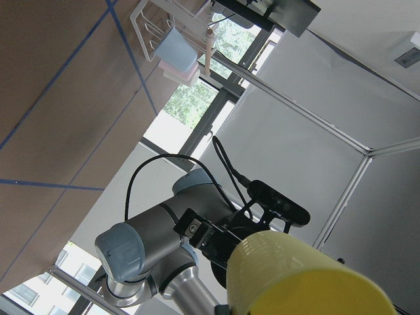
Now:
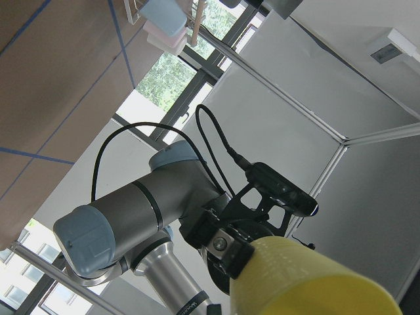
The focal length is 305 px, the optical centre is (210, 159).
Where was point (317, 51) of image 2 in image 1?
[338, 61]
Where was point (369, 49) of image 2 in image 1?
[392, 54]
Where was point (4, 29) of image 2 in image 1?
[36, 85]
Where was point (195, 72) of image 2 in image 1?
[217, 91]
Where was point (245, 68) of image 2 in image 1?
[261, 88]
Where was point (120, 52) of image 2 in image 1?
[140, 86]
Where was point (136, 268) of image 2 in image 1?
[164, 292]
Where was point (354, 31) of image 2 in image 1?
[375, 39]
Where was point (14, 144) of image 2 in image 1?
[49, 179]
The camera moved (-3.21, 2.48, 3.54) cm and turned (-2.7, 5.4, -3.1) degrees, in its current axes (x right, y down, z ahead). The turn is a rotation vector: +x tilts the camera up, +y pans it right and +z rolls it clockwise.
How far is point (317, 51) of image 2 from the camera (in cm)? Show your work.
Same point in image 1: (338, 61)
Lens distortion: small
Without the rotation = (338, 61) rotated by (2.7, -5.4, 3.1) degrees = (312, 55)
Parallax in x = 312 − 317 = -5 px, too small to triangulate
Depth ≈ 289.9 cm
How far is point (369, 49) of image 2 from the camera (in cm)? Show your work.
Same point in image 1: (392, 54)
Lens distortion: small
Without the rotation = (392, 54) rotated by (2.7, -5.4, 3.1) degrees = (363, 52)
Parallax in x = 363 − 369 = -6 px, too small to triangulate
Depth ≈ 252.1 cm
